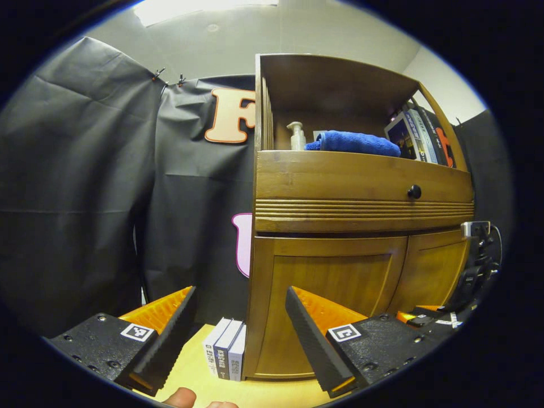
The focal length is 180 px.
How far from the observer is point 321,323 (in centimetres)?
8.5

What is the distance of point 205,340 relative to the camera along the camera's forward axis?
29.9 centimetres

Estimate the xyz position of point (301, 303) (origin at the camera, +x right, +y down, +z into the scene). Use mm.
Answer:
(25, 82, 115)

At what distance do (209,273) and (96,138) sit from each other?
2.047 ft

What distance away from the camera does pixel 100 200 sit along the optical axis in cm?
30.0

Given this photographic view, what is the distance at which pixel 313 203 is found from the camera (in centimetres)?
26.3

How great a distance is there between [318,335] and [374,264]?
23.3 cm

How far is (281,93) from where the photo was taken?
1.842 feet

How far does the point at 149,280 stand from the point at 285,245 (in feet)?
1.605

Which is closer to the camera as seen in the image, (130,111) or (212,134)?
(130,111)

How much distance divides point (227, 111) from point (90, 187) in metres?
0.623

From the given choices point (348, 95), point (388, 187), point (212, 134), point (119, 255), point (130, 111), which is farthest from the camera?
point (212, 134)

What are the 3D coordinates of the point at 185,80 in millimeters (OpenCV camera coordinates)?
(-420, -759, 664)

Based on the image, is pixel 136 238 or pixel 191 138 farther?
pixel 191 138

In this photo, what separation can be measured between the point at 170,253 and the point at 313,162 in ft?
1.659

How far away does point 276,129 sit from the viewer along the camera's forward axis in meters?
0.681

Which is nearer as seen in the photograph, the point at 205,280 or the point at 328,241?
the point at 328,241

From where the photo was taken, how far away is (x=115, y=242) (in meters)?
0.333

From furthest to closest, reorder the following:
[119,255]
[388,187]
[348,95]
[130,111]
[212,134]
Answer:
[212,134] → [348,95] → [130,111] → [119,255] → [388,187]

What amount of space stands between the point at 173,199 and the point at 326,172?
0.472m

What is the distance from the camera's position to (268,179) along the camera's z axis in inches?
10.83

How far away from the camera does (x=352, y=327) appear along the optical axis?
0.067 m

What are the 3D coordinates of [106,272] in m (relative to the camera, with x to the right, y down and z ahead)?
(-0.420, 0.206, 0.289)
